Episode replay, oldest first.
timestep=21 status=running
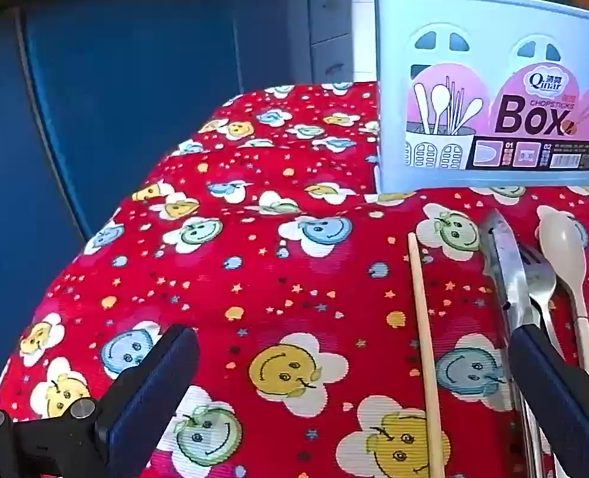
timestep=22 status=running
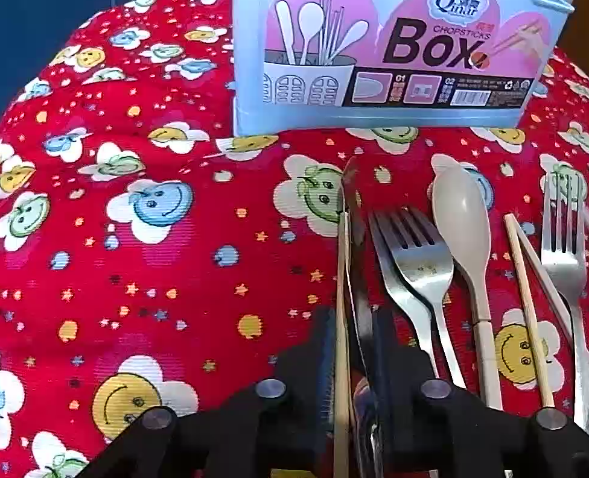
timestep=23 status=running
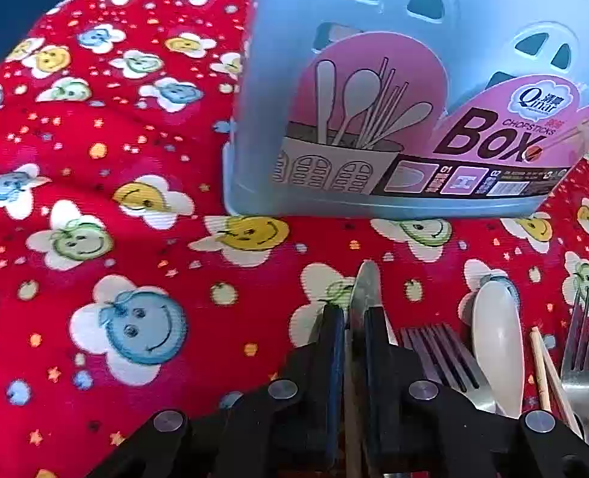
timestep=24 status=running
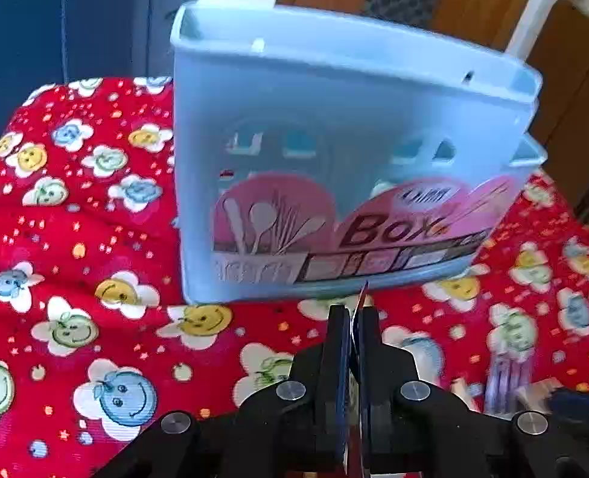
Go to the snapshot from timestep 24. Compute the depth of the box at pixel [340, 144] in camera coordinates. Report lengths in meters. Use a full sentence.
From where the picture was taken, the box at pixel [340, 144] is about 0.127 metres away.
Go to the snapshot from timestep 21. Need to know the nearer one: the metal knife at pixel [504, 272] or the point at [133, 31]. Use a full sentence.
Of the point at [133, 31] and the metal knife at pixel [504, 272], the one nearer the lens is the metal knife at pixel [504, 272].
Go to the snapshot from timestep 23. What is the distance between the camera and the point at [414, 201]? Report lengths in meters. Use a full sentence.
The point at [414, 201] has a depth from the camera of 0.156 metres.
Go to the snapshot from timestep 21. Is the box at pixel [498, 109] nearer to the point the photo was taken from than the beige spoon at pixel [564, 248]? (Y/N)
N
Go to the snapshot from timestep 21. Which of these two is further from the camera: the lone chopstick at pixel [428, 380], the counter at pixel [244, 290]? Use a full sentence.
From the camera's viewpoint, the farther of the lone chopstick at pixel [428, 380] and the counter at pixel [244, 290] is the counter.
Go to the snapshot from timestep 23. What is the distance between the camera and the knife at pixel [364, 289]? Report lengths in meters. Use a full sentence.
The camera sees the knife at pixel [364, 289] at a depth of 0.132 metres.
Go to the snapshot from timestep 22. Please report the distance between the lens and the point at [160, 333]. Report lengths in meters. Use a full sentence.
The z-distance from the camera to the point at [160, 333] is 0.128 metres.
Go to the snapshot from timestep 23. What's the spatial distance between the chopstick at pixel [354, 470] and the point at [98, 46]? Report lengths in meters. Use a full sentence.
A straight line from the chopstick at pixel [354, 470] to the point at [98, 46] would be 0.292 metres long.
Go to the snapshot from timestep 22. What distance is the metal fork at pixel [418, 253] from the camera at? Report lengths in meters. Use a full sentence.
The metal fork at pixel [418, 253] appears at a camera distance of 0.139 metres.
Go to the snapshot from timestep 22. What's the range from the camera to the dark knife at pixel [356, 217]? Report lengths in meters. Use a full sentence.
Along the camera's viewing axis, the dark knife at pixel [356, 217] is 0.154 metres out.
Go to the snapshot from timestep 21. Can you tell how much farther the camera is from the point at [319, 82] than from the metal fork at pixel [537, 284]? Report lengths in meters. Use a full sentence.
The additional distance from the camera to the point at [319, 82], beyond the metal fork at pixel [537, 284], is 0.992 metres.
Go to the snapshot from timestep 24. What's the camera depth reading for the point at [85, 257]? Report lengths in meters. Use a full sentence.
The camera's distance to the point at [85, 257] comes out to 0.203 metres.
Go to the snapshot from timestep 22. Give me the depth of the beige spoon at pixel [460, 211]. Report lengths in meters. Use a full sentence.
The beige spoon at pixel [460, 211] is at a depth of 0.153 metres.
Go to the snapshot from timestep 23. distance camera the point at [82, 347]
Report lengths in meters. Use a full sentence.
The estimated depth of the point at [82, 347] from the camera is 0.103 metres.
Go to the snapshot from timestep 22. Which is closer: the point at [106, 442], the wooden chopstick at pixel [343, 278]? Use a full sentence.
Between the point at [106, 442] and the wooden chopstick at pixel [343, 278], the lens is nearest to the point at [106, 442].
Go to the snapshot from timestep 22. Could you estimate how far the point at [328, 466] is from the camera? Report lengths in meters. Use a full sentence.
As far as I can tell, the point at [328, 466] is 0.102 metres from the camera.
